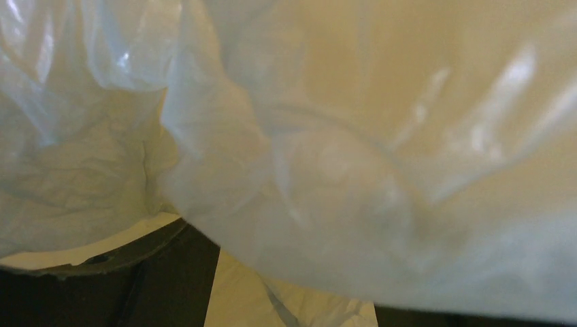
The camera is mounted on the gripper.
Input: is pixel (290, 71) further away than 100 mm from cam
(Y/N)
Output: Y
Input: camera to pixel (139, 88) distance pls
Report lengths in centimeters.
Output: 16.2 cm
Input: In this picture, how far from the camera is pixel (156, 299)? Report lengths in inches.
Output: 2.9 in
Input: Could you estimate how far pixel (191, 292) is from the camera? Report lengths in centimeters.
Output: 10.0 cm
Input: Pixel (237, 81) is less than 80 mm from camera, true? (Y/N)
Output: N
